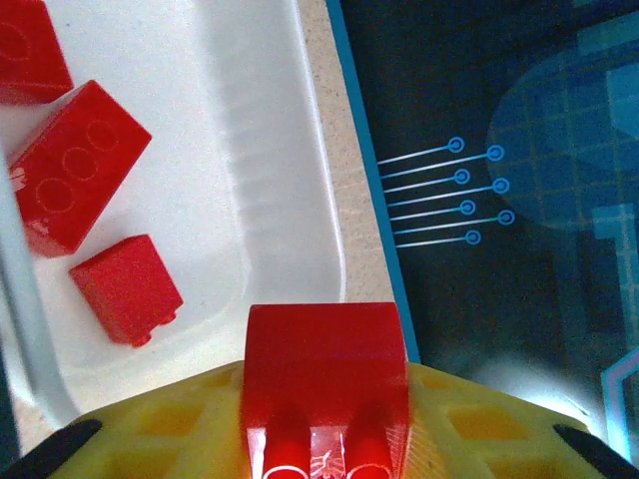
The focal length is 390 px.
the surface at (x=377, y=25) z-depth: 44.5 cm
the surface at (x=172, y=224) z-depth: 20.5 cm
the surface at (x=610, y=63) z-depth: 35.6 cm
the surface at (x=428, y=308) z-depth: 51.3 cm
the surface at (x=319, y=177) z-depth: 22.4 cm
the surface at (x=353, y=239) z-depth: 39.1 cm
